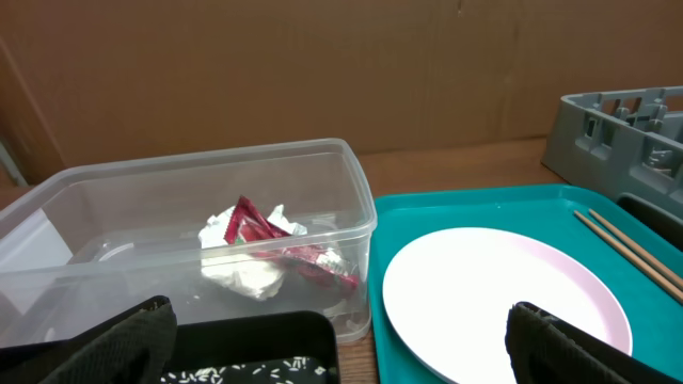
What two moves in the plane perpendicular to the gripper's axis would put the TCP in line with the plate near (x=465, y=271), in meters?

Right 0.120 m, down 0.144 m

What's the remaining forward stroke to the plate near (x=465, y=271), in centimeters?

19.7 cm

